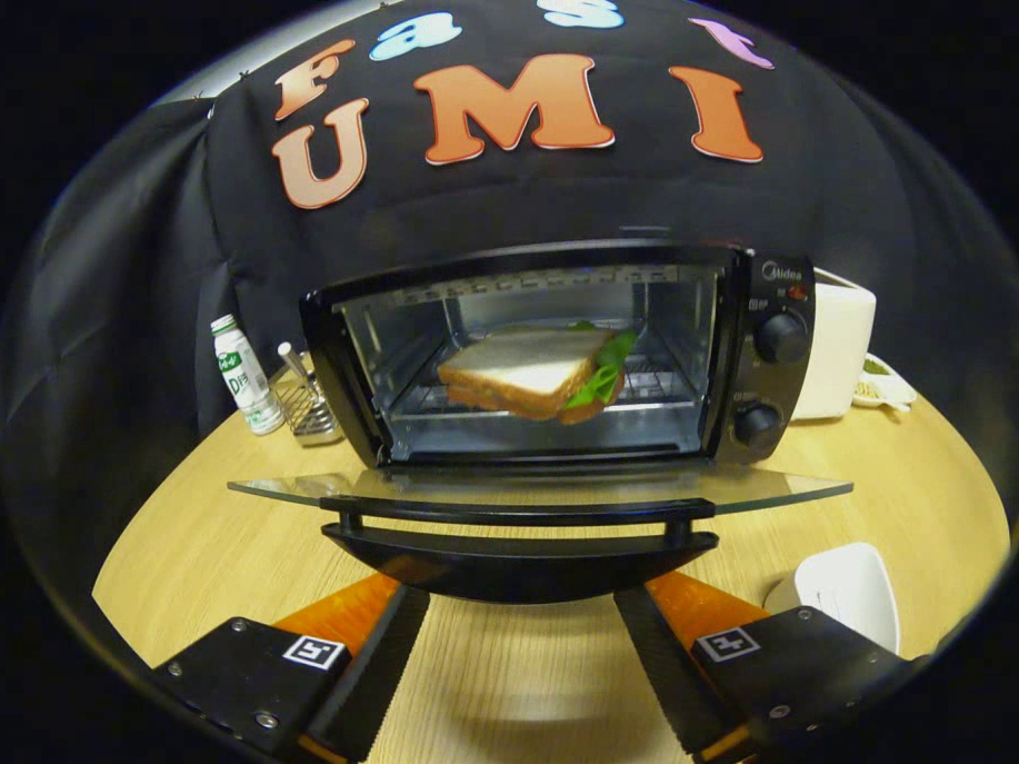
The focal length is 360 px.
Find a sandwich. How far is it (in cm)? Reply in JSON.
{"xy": [540, 374], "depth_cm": 22.0}
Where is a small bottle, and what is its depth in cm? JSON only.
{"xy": [239, 365], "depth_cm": 35.2}
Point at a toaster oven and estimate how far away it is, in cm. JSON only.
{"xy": [712, 301], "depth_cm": 18.4}
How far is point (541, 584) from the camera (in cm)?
9.1
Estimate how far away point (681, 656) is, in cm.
6.6
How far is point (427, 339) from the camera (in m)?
0.347
